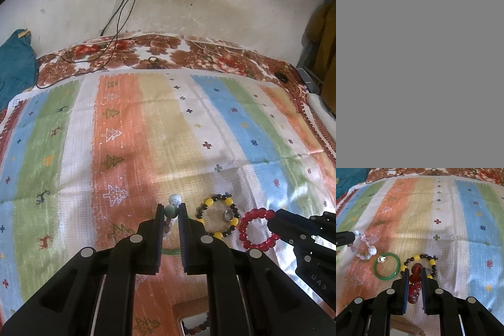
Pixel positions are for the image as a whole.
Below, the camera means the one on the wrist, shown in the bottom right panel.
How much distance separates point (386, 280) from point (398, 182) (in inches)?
19.23

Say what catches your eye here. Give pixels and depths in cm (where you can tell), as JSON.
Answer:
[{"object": "red bead bracelet", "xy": [416, 268]}, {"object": "sparkly earring", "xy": [381, 259], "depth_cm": 26.1}, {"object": "green bangle", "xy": [386, 266]}]

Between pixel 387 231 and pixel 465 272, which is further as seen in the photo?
pixel 387 231

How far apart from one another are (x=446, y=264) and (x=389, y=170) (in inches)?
30.25

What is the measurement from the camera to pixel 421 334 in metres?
0.17

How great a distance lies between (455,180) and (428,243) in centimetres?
41.3

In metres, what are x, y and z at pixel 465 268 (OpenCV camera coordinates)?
(0.104, 0.039, 0.223)

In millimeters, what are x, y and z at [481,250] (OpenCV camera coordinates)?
(159, -2, 237)

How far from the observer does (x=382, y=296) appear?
7.2cm

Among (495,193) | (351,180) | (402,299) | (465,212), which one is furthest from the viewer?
(351,180)

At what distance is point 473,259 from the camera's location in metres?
0.23

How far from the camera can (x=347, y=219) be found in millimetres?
372

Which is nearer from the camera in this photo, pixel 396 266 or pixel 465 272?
pixel 465 272

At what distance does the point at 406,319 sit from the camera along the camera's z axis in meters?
0.19

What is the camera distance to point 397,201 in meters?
0.37

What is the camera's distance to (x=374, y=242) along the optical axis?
0.29m

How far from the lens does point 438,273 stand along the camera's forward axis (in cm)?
22.7

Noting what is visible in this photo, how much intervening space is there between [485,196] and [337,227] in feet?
2.27
